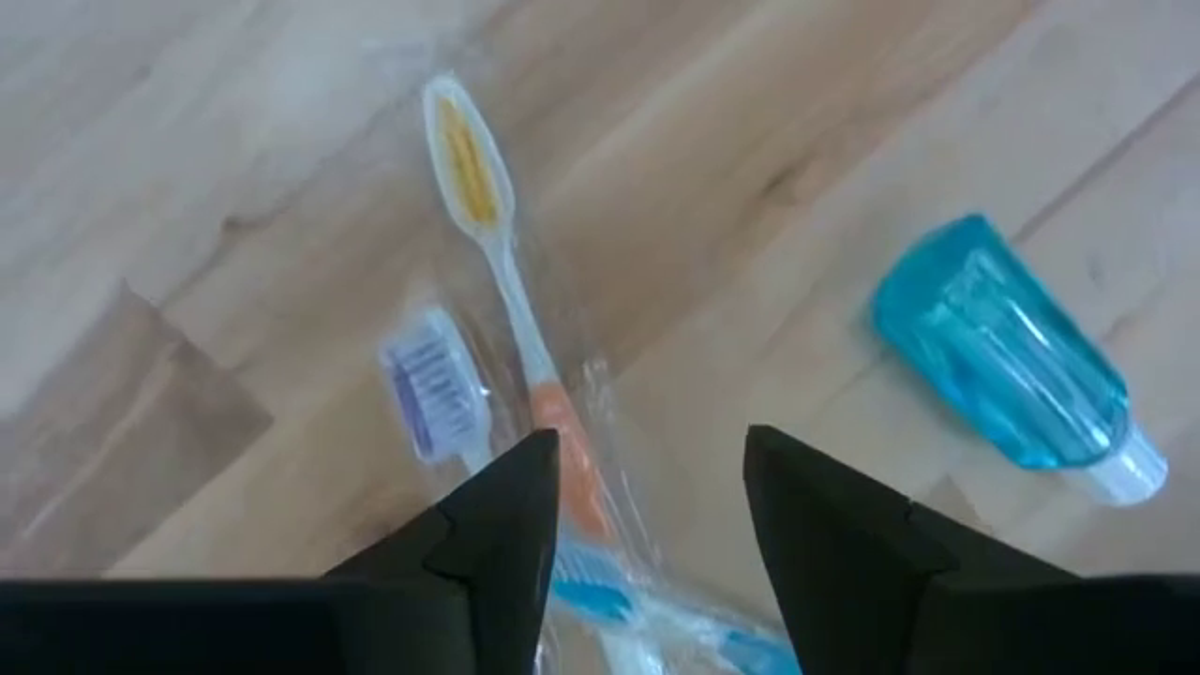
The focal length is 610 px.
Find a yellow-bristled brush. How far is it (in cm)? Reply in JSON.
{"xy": [469, 165], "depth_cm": 12.9}
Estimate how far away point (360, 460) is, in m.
0.138
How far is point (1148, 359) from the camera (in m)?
0.177
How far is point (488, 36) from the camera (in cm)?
12.5
